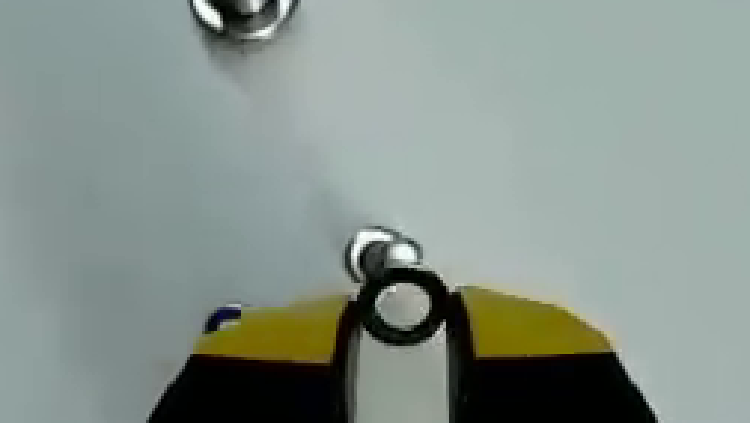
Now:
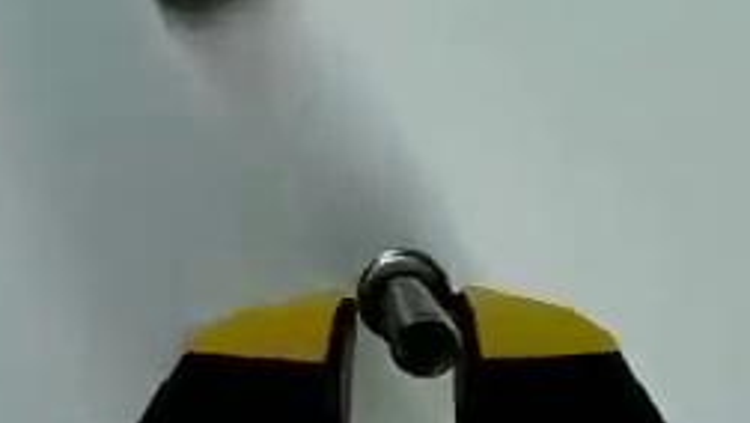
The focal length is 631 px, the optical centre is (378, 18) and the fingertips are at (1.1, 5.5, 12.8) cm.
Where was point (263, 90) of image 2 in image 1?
[286, 123]
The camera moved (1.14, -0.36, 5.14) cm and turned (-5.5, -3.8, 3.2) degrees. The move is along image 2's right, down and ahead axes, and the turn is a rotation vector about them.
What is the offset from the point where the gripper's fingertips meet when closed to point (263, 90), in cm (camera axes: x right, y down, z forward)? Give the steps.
In image 1: (286, 123)
Lens distortion: small
With the camera's turn undone = (286, 123) rotated by (5.5, 3.8, -3.2) degrees = (333, 65)
Shift in x = 333 - 263 = 70 px
Pixels from centre = 333 - 378 = -45 px
Depth = (focal length * move right - pixels from centre * move ahead) / shift = (631 * 1.14 - (-45) * 5.14) / 70 = (719.34 - (-231.3)) / 70 = 950.64 / 70 = 13.6 cm
Right of the camera = (x - centre x) * depth / focal length = (263 - 378) * 13.6 / 631 = -2.5 cm
Down from the camera = (y - centre y) * depth / focal length = (90 - 18) * 13.6 / 631 = 1.6 cm
Offset = (right, down, depth) - fingertips = (-2.5, 1.6, 13.6) - (1.1, 5.5, 12.8) = (-3.6, -3.9, 0.8) cm
Between the fingers? no
